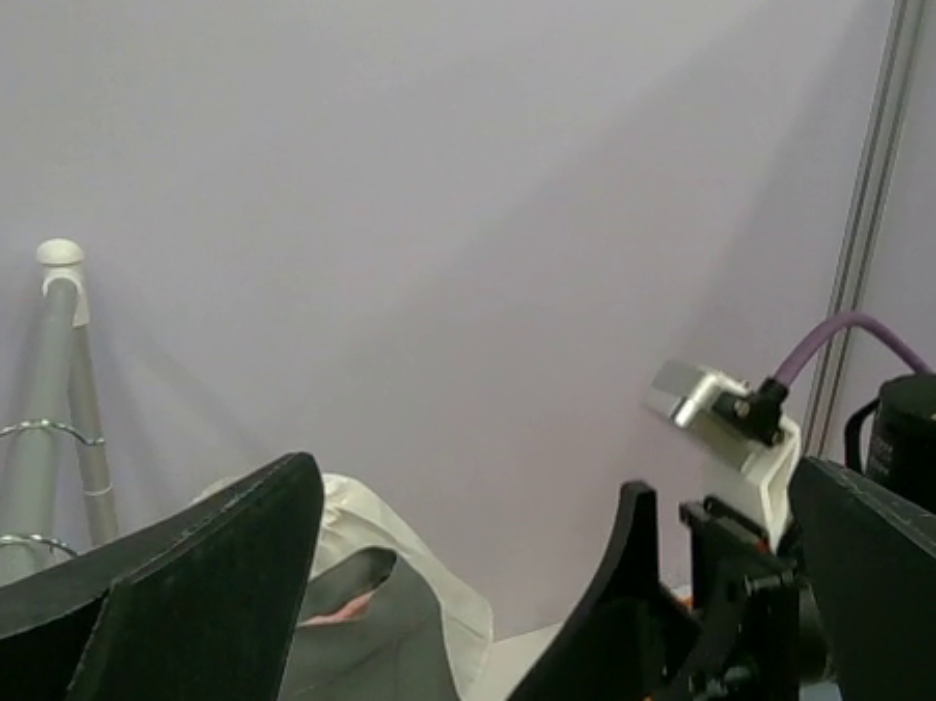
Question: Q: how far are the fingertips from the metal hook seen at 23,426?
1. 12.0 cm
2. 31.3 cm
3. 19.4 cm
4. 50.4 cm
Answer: 2

